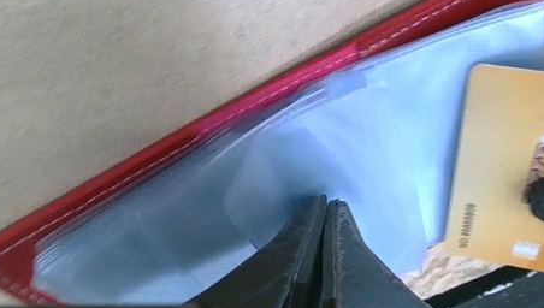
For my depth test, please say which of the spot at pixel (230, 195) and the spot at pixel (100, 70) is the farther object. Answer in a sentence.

That would be the spot at pixel (230, 195).

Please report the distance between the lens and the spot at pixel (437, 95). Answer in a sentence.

I'd say 13.7 cm.

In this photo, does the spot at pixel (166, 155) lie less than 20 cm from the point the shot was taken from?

yes

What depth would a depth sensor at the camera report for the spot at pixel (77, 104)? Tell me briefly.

Somewhere near 11.4 cm.

